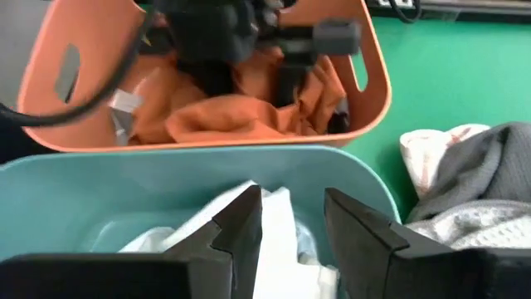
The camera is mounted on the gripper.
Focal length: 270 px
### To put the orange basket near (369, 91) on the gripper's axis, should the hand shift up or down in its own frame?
up

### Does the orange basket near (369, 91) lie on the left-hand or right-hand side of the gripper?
right

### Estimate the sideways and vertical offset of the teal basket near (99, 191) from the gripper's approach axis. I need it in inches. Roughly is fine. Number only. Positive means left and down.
6, 2

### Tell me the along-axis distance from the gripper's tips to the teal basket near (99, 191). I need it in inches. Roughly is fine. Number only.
4

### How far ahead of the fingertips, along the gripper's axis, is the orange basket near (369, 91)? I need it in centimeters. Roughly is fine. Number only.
13

